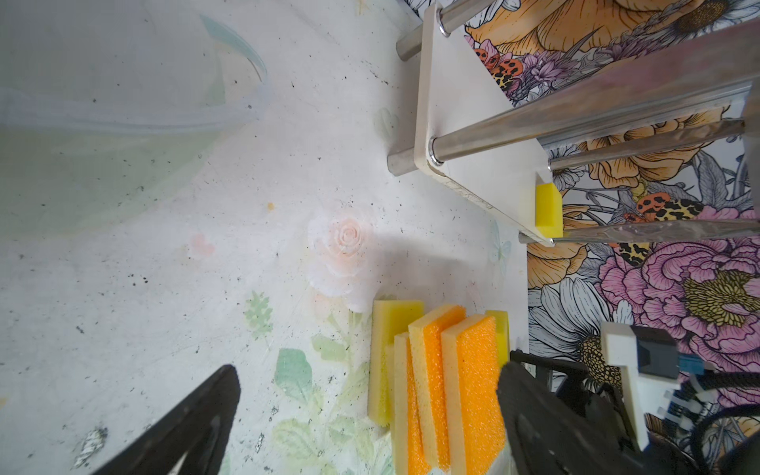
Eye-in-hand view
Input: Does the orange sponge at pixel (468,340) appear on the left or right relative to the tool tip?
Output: right
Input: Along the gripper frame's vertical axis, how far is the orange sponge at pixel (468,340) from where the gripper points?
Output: down by 0.089 meters
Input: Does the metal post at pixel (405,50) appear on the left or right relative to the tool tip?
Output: right
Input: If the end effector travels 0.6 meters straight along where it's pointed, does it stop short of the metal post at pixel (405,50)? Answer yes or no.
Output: no
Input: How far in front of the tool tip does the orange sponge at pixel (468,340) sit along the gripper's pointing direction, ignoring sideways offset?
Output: 0.097 meters
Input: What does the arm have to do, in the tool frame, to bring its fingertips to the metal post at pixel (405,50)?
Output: right by 0.045 meters; up by 0.128 meters; forward by 0.361 meters
